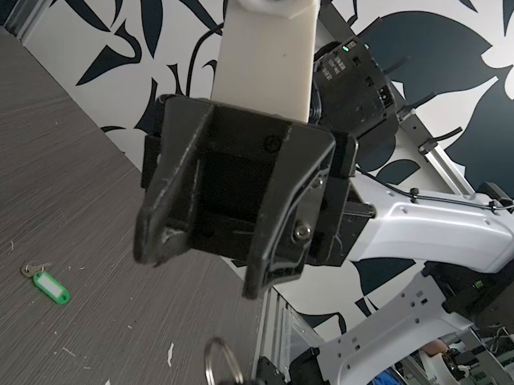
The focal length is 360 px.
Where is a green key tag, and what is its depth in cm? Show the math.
Position in the image: (44, 281)
Edges: (34, 274), (68, 301)
Span in the image = sqrt((68 - 34)**2 + (301 - 274)**2) = 43 px
Actual span ~ 5.0 cm
Depth = focal length * actual span / span in the image = 360 * 5.0 / 43 = 41.9 cm
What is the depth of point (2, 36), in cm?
67.8
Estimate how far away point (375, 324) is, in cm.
45.9
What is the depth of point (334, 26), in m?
0.64
